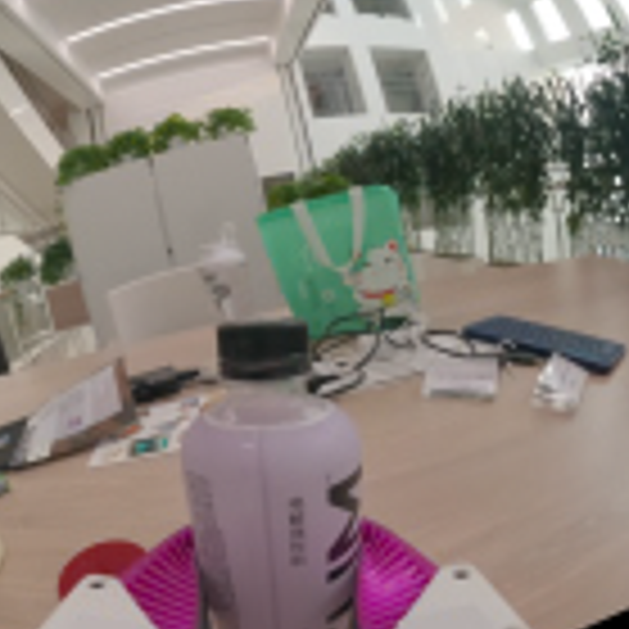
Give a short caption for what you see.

Lilac bottle held above a cluttered table

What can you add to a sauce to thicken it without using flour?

A cornstarch slurry

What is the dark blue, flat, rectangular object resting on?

It is resting on the wooden table.

what depth is the capped bottle located at <264, 518> at

The range from the camera to the capped bottle located at <264, 518> is 8.6 cm.

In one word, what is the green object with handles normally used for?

Carrying

